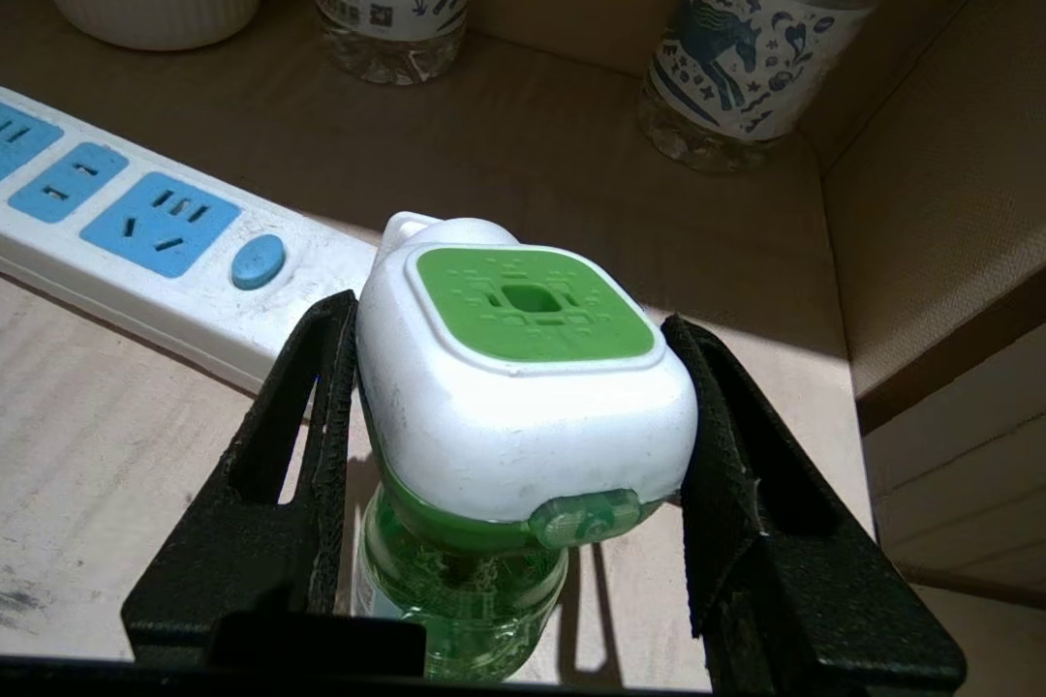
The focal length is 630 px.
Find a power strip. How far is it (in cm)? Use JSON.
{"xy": [201, 267], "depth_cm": 18.3}
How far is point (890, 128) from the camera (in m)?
0.260
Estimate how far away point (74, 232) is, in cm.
18.4
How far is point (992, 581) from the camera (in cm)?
97.9
